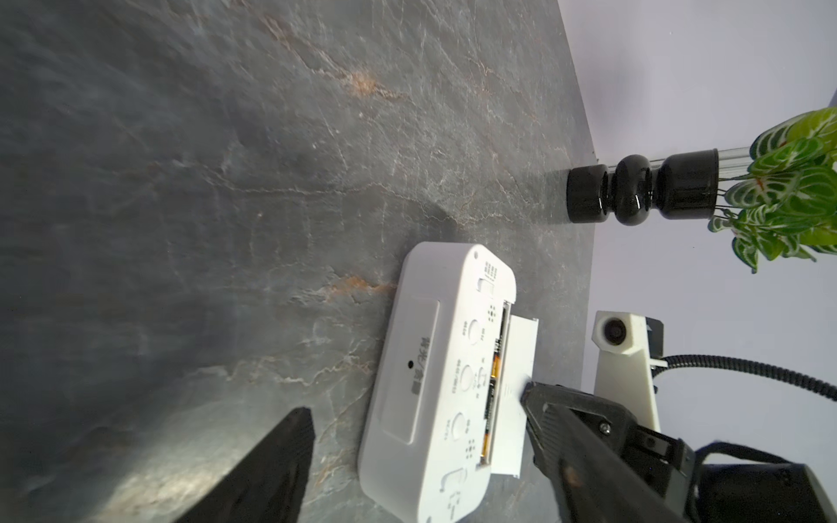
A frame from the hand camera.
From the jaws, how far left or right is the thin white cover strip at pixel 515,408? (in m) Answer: 0.060 m right.
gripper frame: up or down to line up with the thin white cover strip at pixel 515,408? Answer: Down.
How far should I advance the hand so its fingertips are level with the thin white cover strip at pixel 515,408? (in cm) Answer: 6.6 cm.
